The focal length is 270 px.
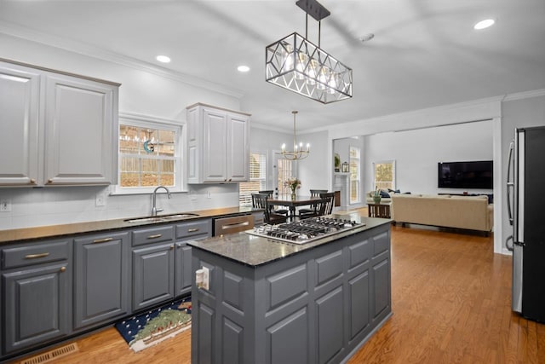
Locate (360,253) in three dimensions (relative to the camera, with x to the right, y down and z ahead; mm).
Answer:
(701, 569, 2135)

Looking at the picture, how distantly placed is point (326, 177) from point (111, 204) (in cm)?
571

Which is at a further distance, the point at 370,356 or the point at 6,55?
the point at 6,55

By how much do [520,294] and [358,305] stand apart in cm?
175

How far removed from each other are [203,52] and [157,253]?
2205 millimetres

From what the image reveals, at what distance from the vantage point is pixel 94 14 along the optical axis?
2.31 m

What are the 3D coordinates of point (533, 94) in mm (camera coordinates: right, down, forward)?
(4198, -1411, 4316)

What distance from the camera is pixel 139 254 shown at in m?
2.53

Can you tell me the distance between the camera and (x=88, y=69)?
9.34ft

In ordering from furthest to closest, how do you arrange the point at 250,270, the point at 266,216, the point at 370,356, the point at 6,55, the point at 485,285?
the point at 266,216 > the point at 485,285 > the point at 6,55 > the point at 370,356 > the point at 250,270

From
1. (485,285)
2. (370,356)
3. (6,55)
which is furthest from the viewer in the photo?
(485,285)

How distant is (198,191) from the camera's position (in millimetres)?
3750

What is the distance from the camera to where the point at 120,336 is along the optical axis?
7.48 feet

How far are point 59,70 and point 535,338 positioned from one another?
486cm

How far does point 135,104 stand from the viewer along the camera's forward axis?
3.16m

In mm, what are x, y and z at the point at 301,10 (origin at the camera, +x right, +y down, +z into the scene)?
(240, -1443, 2262)

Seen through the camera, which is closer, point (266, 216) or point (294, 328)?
point (294, 328)

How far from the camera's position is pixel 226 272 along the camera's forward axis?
4.92 ft

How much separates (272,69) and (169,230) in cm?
218

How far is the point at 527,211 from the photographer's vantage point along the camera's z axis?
2.47 meters

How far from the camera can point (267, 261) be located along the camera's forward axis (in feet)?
4.56

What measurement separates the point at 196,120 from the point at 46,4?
166 centimetres

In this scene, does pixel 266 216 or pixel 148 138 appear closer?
pixel 148 138
